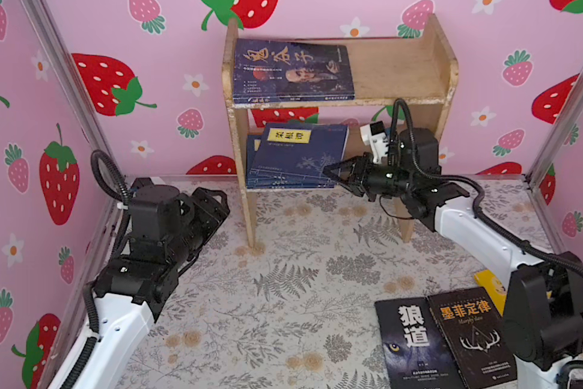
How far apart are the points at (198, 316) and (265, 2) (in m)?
0.689
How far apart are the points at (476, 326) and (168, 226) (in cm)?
68.5
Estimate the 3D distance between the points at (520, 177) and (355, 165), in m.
0.689
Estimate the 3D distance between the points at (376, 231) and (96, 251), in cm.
73.0
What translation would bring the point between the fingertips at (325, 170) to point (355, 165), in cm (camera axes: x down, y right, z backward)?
-0.5, 5.5, 4.6
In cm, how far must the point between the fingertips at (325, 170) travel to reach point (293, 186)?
8.1
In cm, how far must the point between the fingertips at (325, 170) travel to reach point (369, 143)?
10.2
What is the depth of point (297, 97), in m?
0.753
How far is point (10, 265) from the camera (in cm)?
83.2
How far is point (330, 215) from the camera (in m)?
1.166
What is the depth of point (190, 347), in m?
0.931
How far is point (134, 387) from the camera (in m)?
0.874
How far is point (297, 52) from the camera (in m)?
0.823
